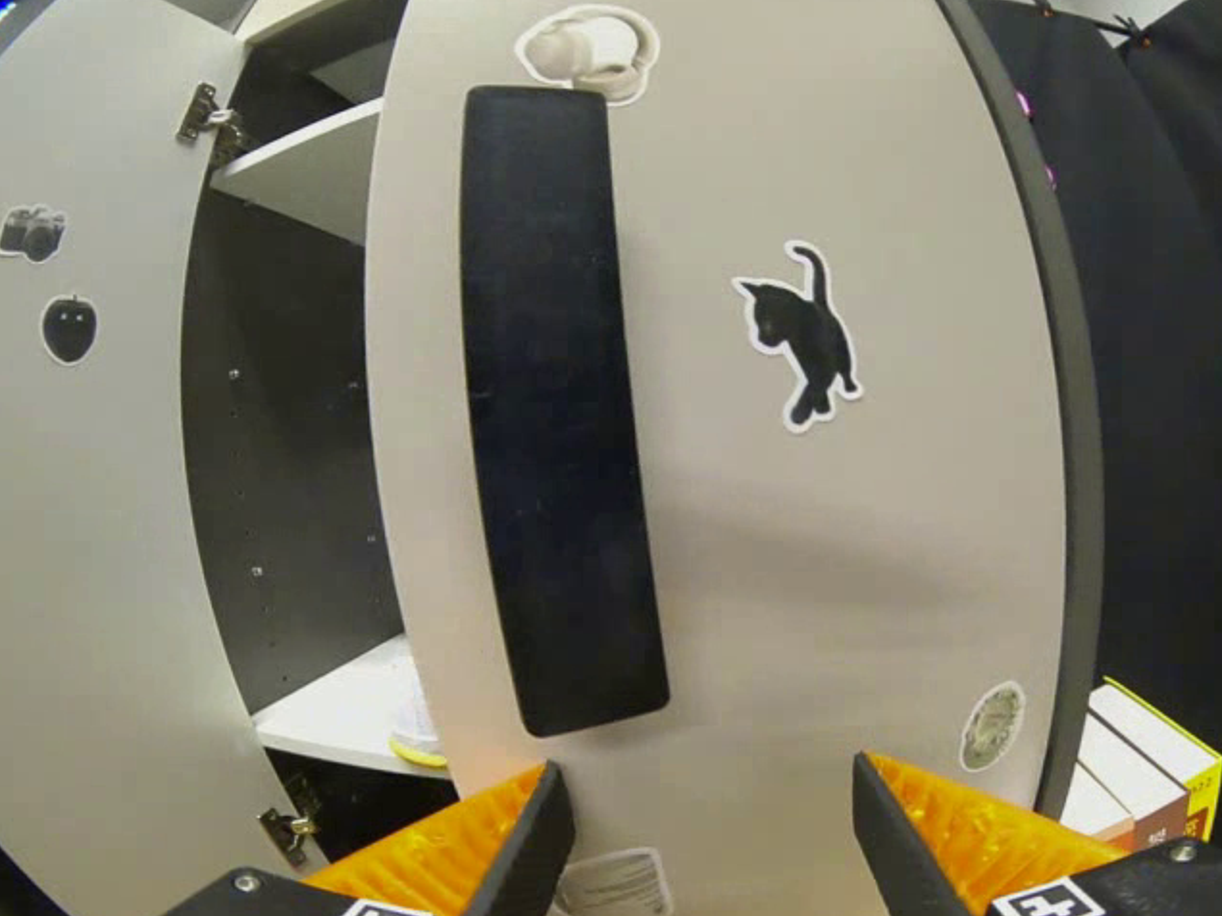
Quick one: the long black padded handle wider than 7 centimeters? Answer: No
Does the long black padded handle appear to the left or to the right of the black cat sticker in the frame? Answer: Left
